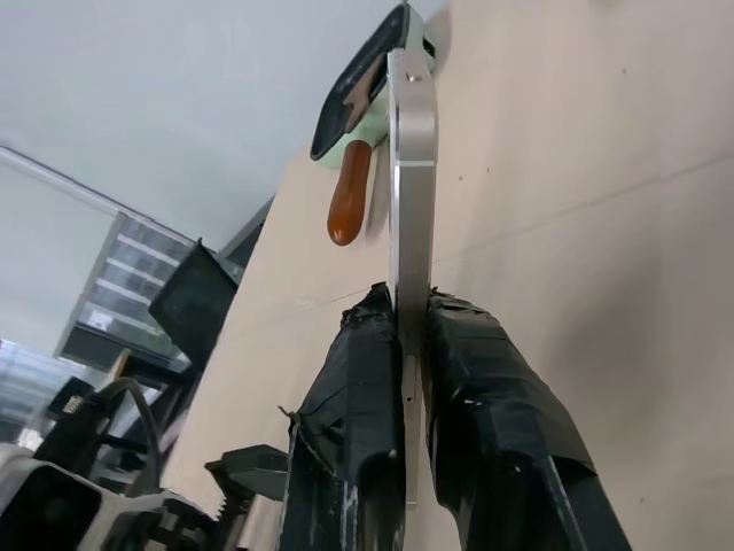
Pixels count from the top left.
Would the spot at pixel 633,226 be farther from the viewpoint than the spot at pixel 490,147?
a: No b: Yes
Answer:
a
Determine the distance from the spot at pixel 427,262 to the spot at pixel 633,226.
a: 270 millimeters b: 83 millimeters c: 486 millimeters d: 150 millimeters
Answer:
d
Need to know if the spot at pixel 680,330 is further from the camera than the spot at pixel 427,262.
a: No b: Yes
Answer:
b
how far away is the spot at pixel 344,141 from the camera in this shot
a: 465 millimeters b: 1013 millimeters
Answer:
a
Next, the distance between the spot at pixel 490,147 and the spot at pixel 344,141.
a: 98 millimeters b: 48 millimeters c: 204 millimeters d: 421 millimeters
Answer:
c
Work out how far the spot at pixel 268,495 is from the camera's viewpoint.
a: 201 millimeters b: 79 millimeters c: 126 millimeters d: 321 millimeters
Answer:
a
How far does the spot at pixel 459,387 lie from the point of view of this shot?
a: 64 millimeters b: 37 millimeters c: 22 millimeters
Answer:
a
